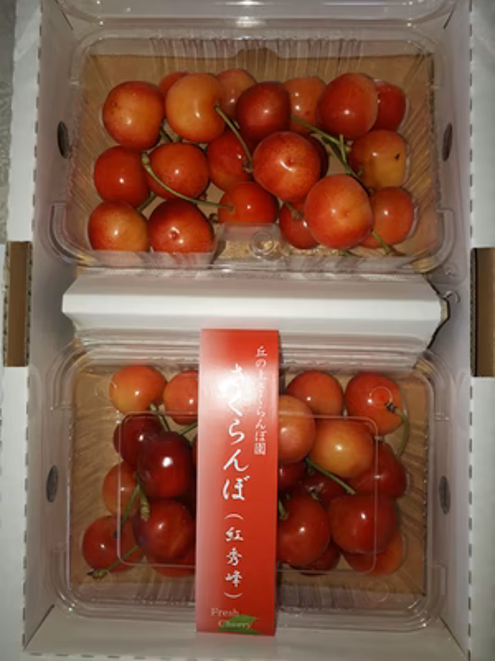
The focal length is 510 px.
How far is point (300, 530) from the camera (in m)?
0.195
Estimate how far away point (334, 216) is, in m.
0.193
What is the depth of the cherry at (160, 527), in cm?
20.8
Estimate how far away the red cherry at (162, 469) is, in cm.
20.8
